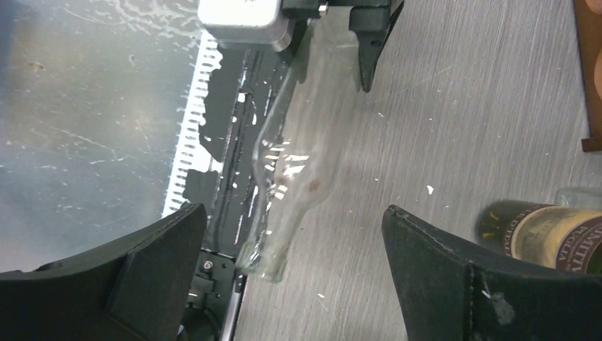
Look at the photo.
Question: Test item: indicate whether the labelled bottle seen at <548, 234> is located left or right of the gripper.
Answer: right

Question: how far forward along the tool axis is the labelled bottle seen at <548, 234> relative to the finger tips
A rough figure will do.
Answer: 3 centimetres

